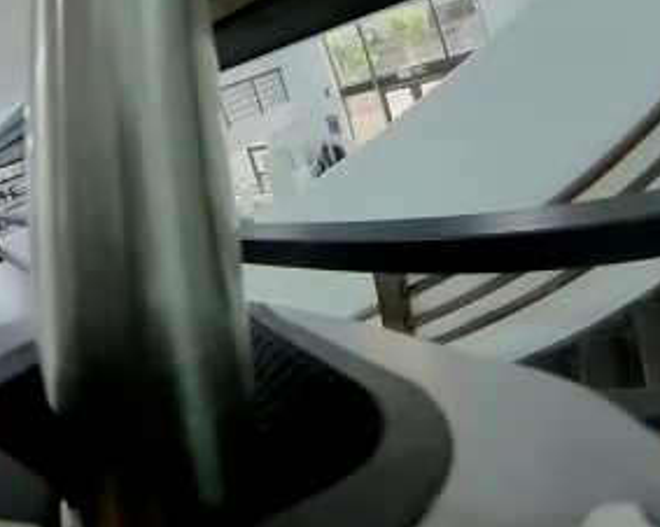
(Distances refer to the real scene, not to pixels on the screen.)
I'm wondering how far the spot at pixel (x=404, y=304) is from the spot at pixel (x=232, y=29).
2.019 m.
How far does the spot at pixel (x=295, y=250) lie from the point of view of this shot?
0.305 m.
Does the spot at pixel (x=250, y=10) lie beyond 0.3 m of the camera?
No.
